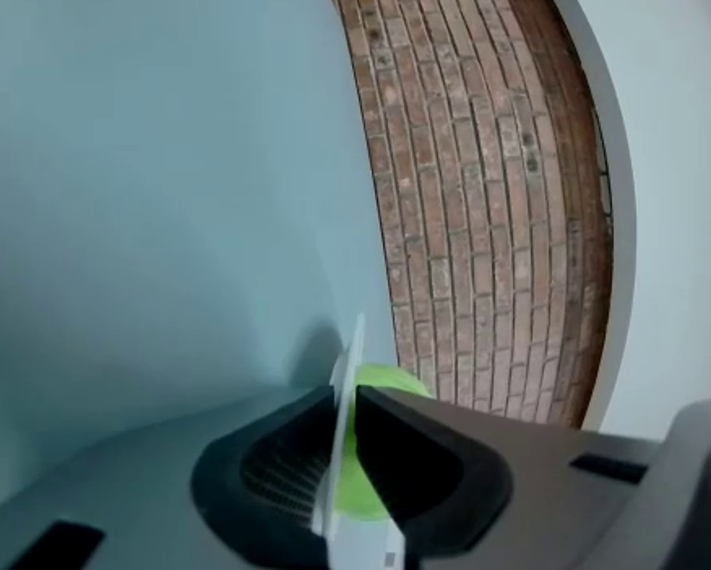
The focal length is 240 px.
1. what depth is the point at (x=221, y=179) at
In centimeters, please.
10.4cm
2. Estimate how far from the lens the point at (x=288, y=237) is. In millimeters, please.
165mm
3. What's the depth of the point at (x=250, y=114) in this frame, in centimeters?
12.4cm
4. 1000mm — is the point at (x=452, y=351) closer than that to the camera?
yes
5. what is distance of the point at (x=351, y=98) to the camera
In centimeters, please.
45.8cm
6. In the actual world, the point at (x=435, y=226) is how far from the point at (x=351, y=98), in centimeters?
37.2cm
